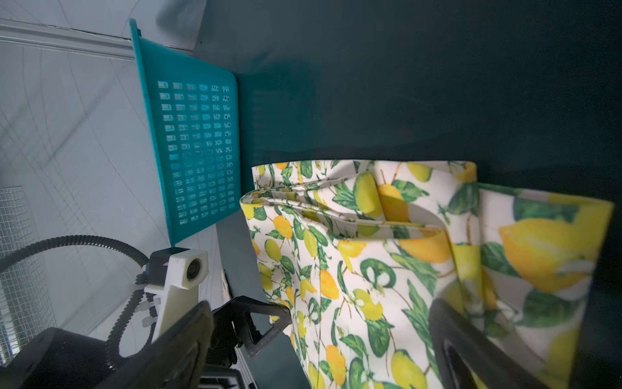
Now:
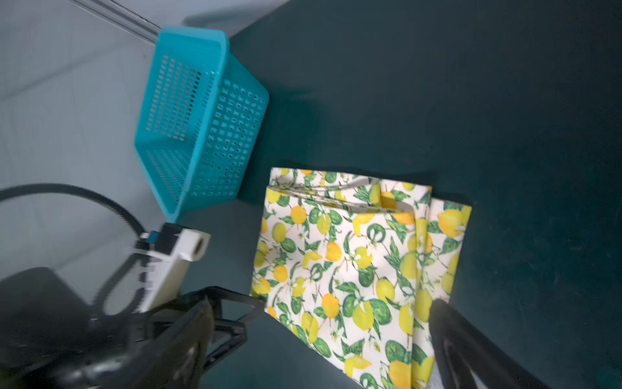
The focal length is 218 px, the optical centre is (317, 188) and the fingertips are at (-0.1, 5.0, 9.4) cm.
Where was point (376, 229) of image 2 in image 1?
[376, 268]
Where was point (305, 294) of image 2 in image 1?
[307, 337]
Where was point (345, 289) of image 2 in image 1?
[352, 346]
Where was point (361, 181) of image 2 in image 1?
[344, 170]
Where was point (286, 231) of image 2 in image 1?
[279, 247]
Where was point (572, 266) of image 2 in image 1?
out of view
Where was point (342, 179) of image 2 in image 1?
[319, 171]
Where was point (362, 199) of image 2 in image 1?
[346, 206]
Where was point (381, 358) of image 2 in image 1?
out of view
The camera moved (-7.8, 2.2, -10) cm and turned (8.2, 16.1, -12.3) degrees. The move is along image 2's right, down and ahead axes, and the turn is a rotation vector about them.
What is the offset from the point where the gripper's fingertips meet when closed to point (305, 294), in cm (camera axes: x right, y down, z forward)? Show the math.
Match in image 1: (307, 337)
Lens distortion: small
With the camera's turn undone = (307, 337) rotated by (-8.2, -16.1, 12.3) degrees = (195, 389)
Parallax in x = 195 - 305 = -110 px
Pixels from centre = 195 - 317 = -122 px
Depth = (focal length * move right - pixels from centre * move ahead) / parallax = (218 * (-7.8) - (-122) * (-10)) / (-110) = (-1700.4 - 1220) / (-110) = -2920.4 / (-110) = 26.5 cm
Right of the camera: about -1.5 cm
Down from the camera: about 12.0 cm
From the fingertips = (right, down, depth) - fingertips = (-1.5, 12.0, 26.5) - (-0.1, 5.0, 9.4) = (-1.4, 7.0, 17.1) cm
Is that point where the fingertips would close? no
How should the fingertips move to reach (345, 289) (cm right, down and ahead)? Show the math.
Match in image 1: (352, 346)
Lens distortion: small
With the camera's turn undone = (352, 346) rotated by (-8.2, -16.1, 12.3) degrees = (248, 400)
Parallax in y = 400 - 289 = 111 px
Pixels from centre = 400 - 188 = 212 px
Depth = (focal length * move down - pixels from centre * move ahead) / parallax = (218 * 2.2 - 212 * (-10)) / 111 = (479.6 - (-2120)) / 111 = 2599.6 / 111 = 23.4 cm
Right of the camera: about 3.0 cm
Down from the camera: about 10.1 cm
From the fingertips = (right, down, depth) - fingertips = (3.0, 10.1, 23.4) - (-0.1, 5.0, 9.4) = (3.1, 5.1, 14.0) cm
Is that point where the fingertips would close? no
